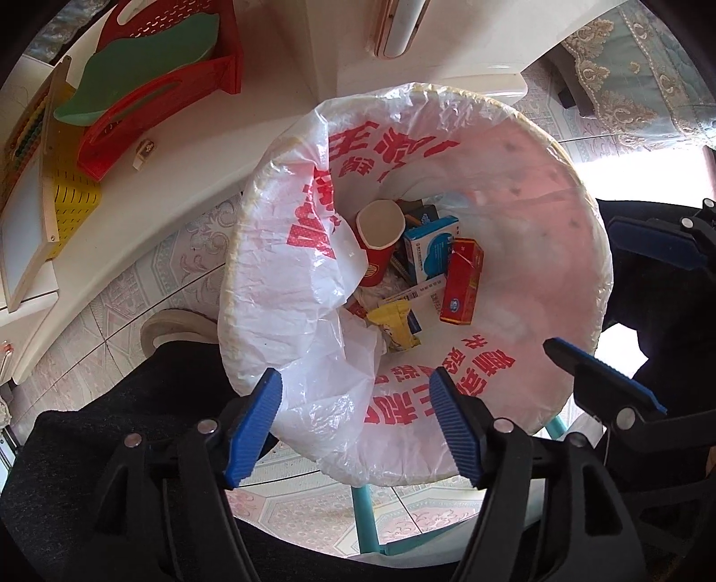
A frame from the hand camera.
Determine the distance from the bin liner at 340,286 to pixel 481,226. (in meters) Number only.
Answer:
0.186
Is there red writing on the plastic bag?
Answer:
Yes, there is.
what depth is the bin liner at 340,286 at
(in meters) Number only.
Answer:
0.149
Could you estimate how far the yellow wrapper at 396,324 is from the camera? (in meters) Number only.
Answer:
0.261
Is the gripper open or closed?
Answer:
The gripper is open.
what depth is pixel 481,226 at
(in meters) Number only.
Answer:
0.254
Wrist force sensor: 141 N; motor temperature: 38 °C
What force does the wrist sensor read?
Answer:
The wrist force sensor reads 141 N.
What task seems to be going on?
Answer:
Handling rubbish in a lined bin.
